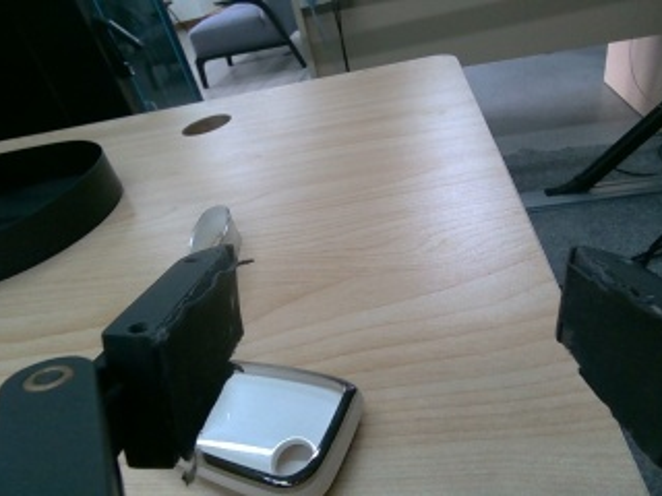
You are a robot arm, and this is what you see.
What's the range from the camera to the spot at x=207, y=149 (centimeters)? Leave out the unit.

39.3

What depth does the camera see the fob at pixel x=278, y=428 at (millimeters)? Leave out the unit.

143

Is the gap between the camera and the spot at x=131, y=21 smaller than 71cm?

Nope

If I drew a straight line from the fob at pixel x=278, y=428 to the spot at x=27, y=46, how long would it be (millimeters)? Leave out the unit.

1523

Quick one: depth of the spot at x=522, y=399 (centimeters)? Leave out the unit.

14.0

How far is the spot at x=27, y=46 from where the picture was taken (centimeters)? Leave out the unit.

128.2

